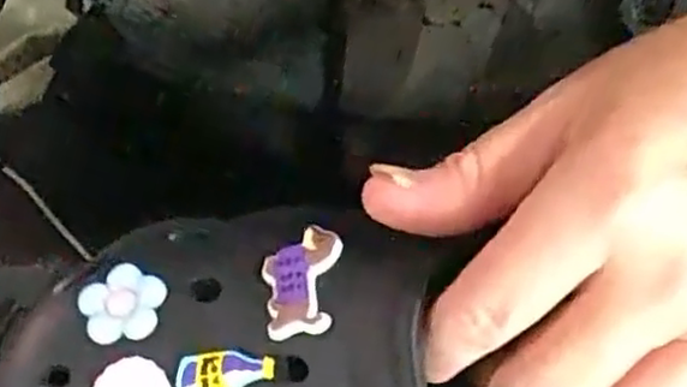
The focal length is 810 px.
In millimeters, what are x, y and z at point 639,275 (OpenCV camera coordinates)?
(61, 18, 171)

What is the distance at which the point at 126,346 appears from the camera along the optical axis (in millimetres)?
212

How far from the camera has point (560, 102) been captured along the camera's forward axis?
20.1 cm

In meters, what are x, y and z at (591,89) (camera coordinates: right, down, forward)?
(0.058, -0.023, 0.196)

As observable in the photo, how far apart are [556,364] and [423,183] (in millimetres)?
52

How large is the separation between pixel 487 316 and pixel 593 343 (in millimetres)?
23

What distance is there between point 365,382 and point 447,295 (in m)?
0.028

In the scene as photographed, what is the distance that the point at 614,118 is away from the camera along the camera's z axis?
179mm

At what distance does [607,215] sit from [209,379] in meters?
0.104

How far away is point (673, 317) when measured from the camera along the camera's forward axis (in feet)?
0.570

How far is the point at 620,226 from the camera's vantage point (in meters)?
0.169

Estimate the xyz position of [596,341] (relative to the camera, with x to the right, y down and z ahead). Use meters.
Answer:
(0.055, 0.033, 0.178)

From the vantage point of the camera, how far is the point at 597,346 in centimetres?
17.8

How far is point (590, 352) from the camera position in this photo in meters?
0.178

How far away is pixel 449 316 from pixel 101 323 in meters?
0.094

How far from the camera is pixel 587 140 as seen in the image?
7.12 inches

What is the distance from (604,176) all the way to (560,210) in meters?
0.011

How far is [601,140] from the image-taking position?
0.177 m
